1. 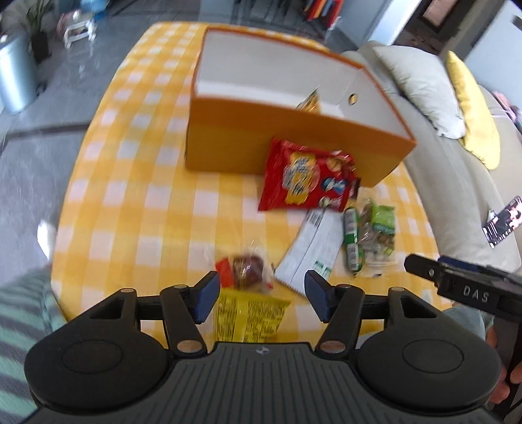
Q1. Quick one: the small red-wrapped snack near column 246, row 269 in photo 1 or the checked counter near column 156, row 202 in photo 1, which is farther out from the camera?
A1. The checked counter.

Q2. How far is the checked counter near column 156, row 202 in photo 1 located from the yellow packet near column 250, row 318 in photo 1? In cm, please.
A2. Approx. 16.1 cm.

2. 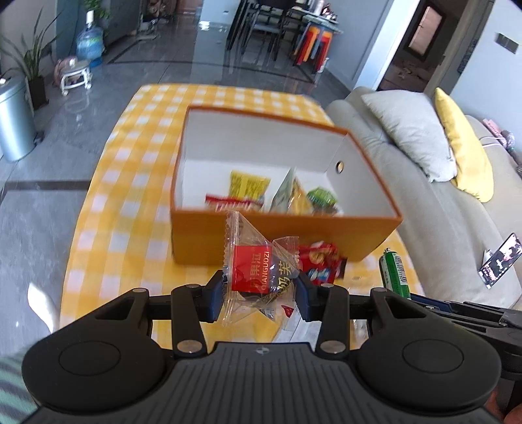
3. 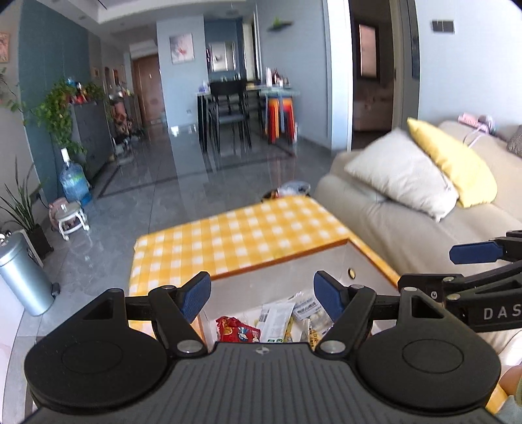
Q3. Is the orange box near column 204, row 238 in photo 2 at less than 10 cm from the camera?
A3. No.

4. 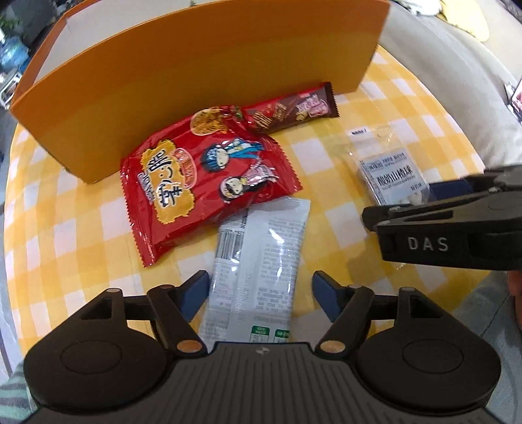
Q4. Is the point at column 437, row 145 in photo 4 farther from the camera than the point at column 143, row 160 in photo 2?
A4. No.

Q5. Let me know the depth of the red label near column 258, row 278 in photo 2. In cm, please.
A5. Approx. 12.8 cm.

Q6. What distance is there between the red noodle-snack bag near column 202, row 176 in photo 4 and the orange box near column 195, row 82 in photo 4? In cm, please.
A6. Approx. 6.7 cm.

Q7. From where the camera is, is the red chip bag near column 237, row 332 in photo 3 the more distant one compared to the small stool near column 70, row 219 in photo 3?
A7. No.

